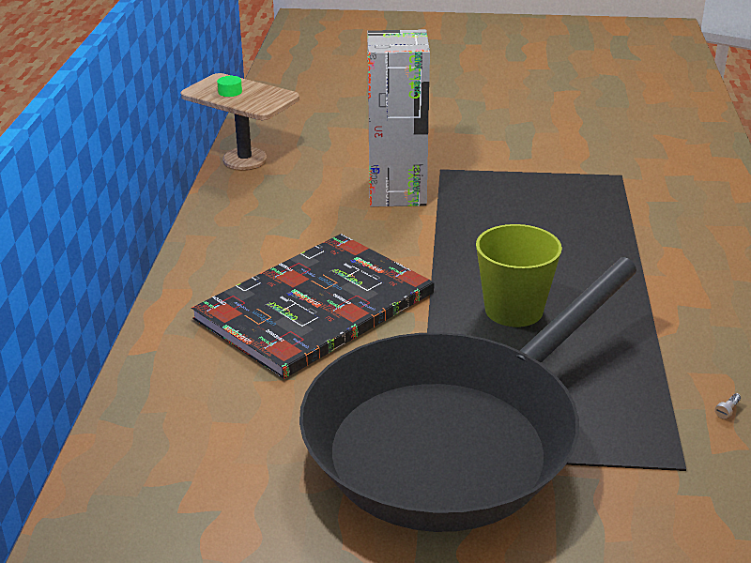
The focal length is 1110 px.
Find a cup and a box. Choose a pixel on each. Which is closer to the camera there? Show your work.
Cup: pixel (513, 284), depth ≈ 110.2 cm
Box: pixel (398, 116), depth ≈ 129.6 cm
Compare the depths: 110.2 < 129.6
Answer: cup
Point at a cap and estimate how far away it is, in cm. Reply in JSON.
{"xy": [229, 85], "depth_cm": 139.8}
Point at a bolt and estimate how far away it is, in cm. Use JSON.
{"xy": [727, 406], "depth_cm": 101.1}
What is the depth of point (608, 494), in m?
0.938
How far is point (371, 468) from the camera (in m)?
0.957
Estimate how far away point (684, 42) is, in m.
1.821
